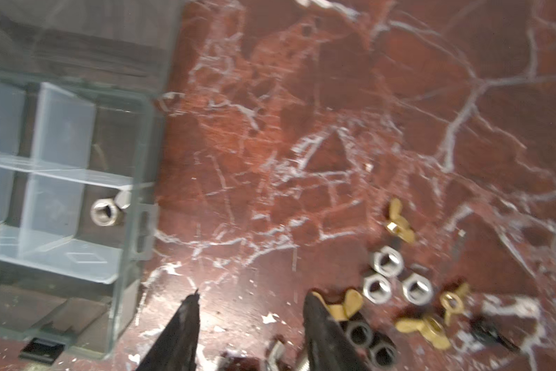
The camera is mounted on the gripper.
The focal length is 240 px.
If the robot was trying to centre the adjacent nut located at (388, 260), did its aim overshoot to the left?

yes

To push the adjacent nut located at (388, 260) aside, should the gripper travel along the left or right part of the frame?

right

